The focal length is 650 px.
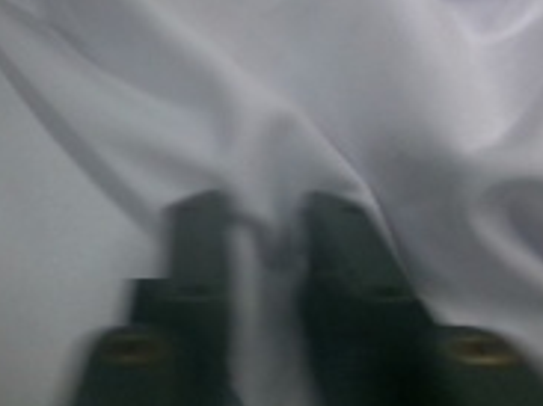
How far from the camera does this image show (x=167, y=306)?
0.248ft

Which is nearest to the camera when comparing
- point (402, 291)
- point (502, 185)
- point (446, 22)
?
point (402, 291)

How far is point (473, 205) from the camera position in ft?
0.359

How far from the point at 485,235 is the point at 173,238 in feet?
0.169

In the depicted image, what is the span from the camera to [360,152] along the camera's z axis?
118mm

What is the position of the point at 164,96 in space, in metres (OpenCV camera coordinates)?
(-0.020, -0.019, 0.116)

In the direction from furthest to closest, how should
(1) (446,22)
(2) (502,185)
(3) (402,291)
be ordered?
(1) (446,22), (2) (502,185), (3) (402,291)

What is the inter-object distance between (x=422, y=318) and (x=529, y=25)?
8.8 centimetres

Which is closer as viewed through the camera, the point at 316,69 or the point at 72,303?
the point at 72,303

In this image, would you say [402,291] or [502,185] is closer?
[402,291]

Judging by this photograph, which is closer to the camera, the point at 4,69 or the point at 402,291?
the point at 402,291

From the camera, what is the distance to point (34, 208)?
0.101 meters

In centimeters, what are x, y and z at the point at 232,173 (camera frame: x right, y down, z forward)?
(-0.7, -0.5, 10.9)

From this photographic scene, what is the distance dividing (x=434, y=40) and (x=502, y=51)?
0.021 metres

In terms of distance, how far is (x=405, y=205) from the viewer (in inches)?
4.44

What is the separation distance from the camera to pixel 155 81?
0.381ft

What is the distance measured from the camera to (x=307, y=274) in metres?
0.094

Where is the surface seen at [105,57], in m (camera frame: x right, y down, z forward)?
(-0.031, -0.027, 0.119)

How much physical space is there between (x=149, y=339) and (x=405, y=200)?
5.8 cm

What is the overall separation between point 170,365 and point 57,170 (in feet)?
0.173

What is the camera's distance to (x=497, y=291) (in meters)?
0.107

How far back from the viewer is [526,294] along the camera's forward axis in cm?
10.6
